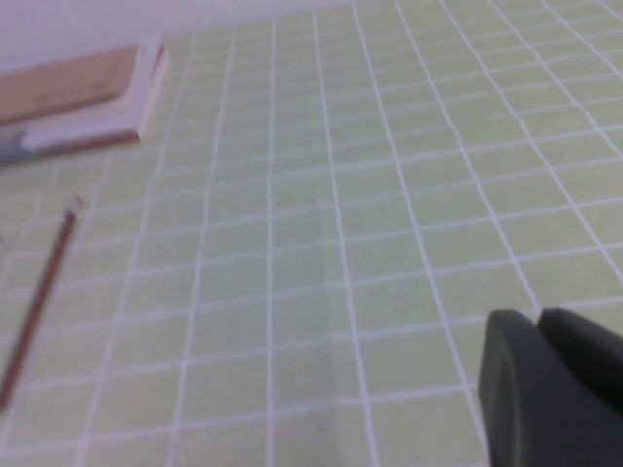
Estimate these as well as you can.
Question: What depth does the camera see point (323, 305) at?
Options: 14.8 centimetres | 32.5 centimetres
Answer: 32.5 centimetres

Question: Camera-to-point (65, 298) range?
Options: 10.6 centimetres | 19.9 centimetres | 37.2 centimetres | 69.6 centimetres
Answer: 37.2 centimetres

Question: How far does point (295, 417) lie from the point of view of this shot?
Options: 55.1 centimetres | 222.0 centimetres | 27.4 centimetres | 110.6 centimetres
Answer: 27.4 centimetres

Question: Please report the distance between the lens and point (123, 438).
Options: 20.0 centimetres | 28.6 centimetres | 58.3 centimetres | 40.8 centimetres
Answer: 28.6 centimetres

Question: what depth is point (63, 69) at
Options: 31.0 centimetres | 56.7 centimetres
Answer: 56.7 centimetres

